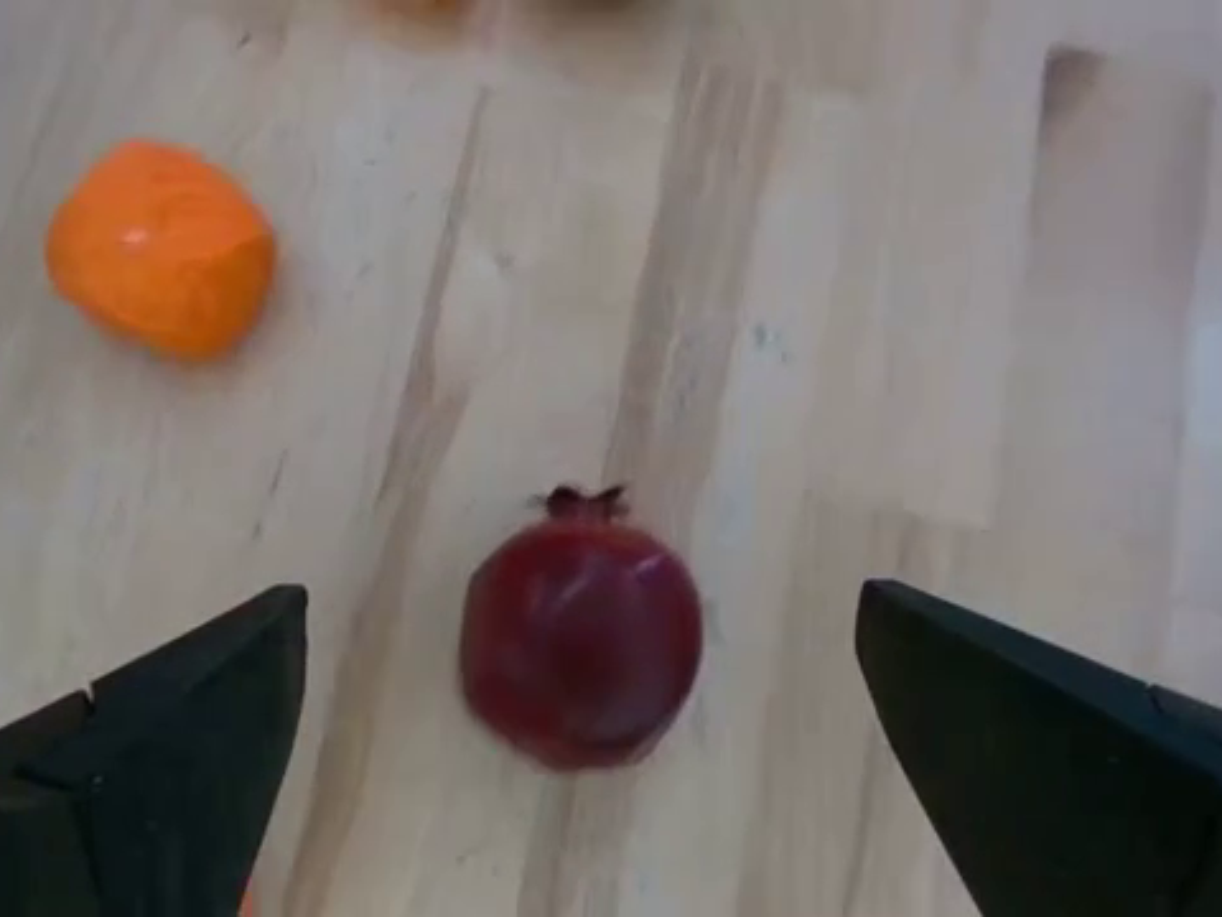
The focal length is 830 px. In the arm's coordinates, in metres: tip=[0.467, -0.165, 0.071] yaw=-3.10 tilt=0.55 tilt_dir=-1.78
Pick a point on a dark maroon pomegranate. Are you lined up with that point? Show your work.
Dark maroon pomegranate: at (576, 635)
Where the gripper would land: (534, 613)
Gap right in the picture ~ 0.007 m
Gap up in the picture ~ -0.003 m
Picture right, in the arm's axes = (cos(yaw), sin(yaw)) = (cos(-3.10), sin(-3.10)) = (-0.999, -0.042)
Picture up, in the arm's axes = (-sin(yaw), cos(yaw)) = (0.042, -0.999)
Move = gap right * picture right + gap up * picture up = 0.007 * (-0.999, -0.042) + (-0.003) * (0.042, -0.999) = (-0.007, 0.003) m
New position = tip + move = (0.467, -0.165) + (-0.007, 0.003) = (0.460, -0.162) m
Distance to move = sqrt((-0.007)**2 + 0.003**2) = 0.008 m
Lined up (within 0.02 m)? 0.008 < 0.02, so yes
